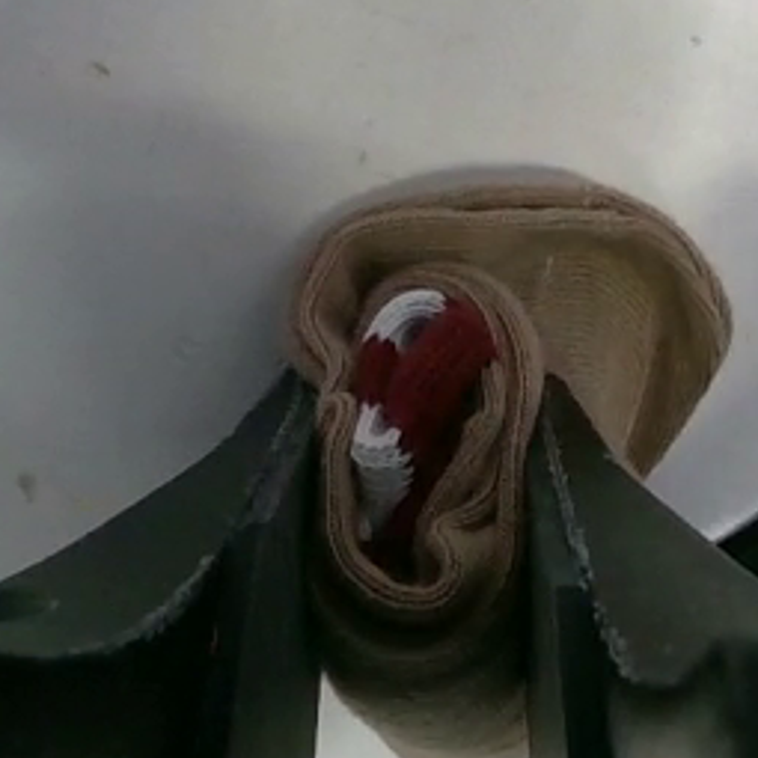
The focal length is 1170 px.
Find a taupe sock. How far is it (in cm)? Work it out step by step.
Pixel: (593, 292)
Opposite edges: (332, 676), (577, 183)
Size in pixels = √((577 − 332)² + (676 − 183)²) = 551 px
Physical size ≈ 6.9 cm
Distance from the camera = focal length × physical size / size in pixels = 1170 × 6.9 / 551 = 14.7 cm
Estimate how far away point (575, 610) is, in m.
0.075
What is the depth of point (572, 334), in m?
0.160
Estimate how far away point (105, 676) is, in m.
0.055
